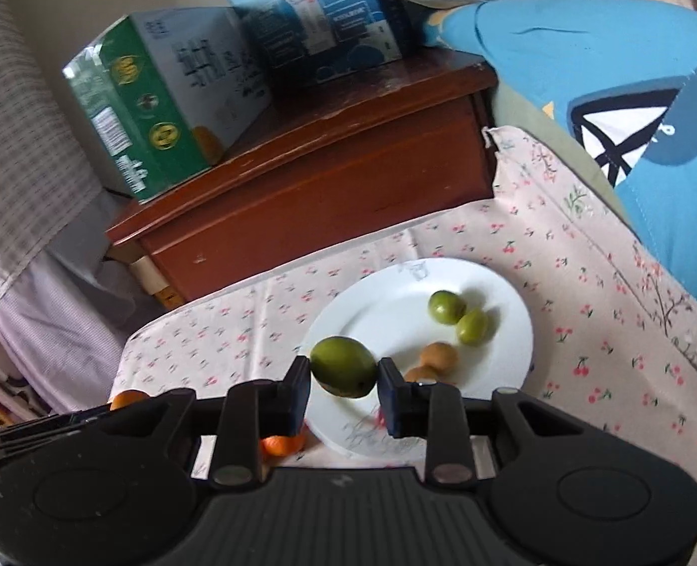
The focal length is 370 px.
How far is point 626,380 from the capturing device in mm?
206

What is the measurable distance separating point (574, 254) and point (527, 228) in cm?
7.9

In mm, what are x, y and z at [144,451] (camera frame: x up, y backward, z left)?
(-32, -57, 38)

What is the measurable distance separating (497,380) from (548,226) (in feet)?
0.550

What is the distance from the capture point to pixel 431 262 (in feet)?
1.182

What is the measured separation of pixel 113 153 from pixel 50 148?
33.6 centimetres

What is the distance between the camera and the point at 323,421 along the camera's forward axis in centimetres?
27.9

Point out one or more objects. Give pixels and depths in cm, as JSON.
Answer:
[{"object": "green fruit", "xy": [344, 373], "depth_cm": 14.0}, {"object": "white plate", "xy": [372, 302], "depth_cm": 36.4}]

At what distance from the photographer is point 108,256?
58.8 centimetres

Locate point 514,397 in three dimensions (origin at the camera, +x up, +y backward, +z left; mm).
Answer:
(-28, -82, -41)

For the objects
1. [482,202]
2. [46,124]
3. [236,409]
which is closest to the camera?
[236,409]

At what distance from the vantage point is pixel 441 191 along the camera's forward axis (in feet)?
1.364

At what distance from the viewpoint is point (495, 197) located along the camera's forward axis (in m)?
0.407

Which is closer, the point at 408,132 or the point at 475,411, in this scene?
the point at 475,411

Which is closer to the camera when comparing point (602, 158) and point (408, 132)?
point (602, 158)

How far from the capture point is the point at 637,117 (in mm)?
142

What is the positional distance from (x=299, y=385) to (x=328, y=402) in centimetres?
19.2

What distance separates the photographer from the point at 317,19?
1.496ft
